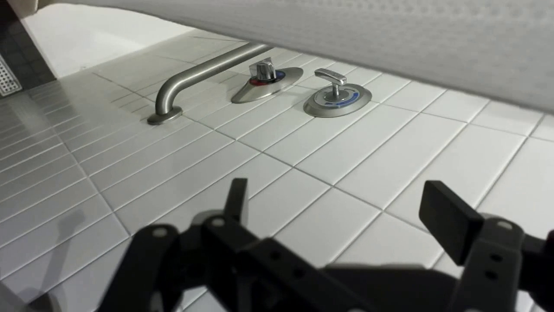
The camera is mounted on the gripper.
> Going by depth from the camera, is the bent steel grab bar located at (207, 69) the nearer one relative to the spot at (425, 93)?
1: Yes
2: No
2
> closer to camera: the spot at (204, 41) or the spot at (130, 122)?
1: the spot at (204, 41)
2: the spot at (130, 122)
2
> Checking: how far is the spot at (515, 176) from my camera right now?
1: 0.237 m
2: 0.377 m
2
> Let me know the depth of the spot at (84, 52).
1: 2.096 m
2: 1.291 m
2
> How far back from the lens is the spot at (170, 173)?
1: 0.166 m
2: 0.534 m
3: 0.958 m
4: 0.298 m
2
> distance camera the spot at (29, 37)
1: 1.178 m
2: 2.397 m
3: 3.419 m
4: 1.680 m
1
> I'd like to know the distance between the spot at (130, 122) and the bent steel grab bar located at (207, 69).
1: 0.026 m
2: 0.222 m
3: 0.108 m
4: 0.053 m
2
> Tell me the distance between the spot at (204, 41) and the spot at (515, 176).
1: 2.015 m
2: 1.191 m
3: 3.410 m
4: 5.772 m
2
